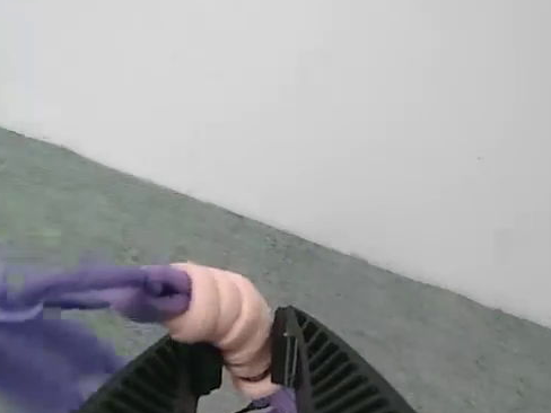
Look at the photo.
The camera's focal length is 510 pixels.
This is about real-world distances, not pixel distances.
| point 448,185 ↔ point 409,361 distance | 15.7 cm |
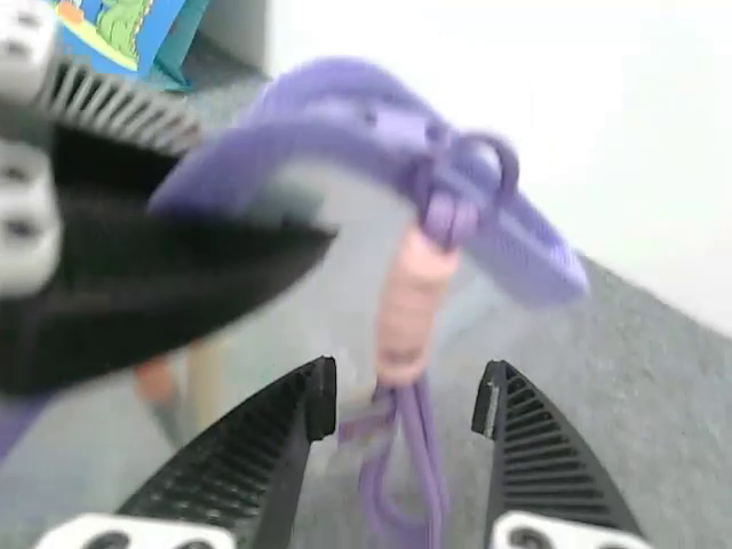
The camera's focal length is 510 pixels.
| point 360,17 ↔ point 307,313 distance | 32.8 cm |
